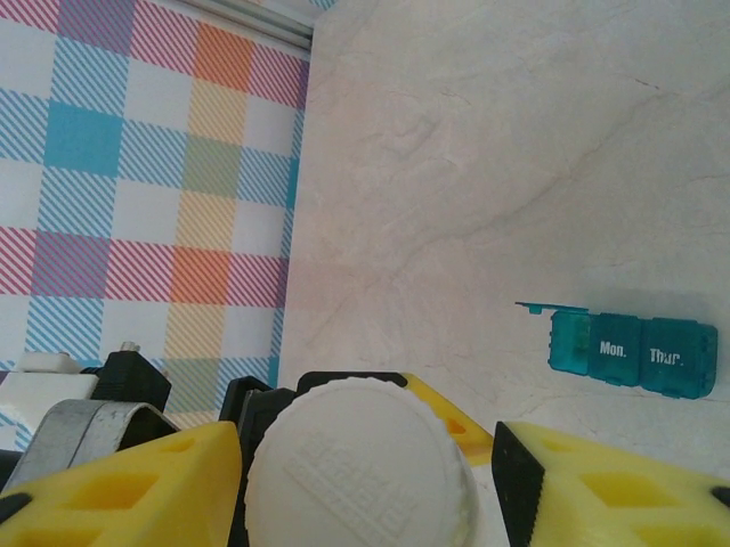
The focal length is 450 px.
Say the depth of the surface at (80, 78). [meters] 0.608 meters.
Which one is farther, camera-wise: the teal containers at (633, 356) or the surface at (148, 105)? The surface at (148, 105).
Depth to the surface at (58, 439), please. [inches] 3.9 inches.
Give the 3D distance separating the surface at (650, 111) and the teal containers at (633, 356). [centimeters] 15.1 centimeters.
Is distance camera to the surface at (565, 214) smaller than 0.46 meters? Yes.
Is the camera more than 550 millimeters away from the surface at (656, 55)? No.
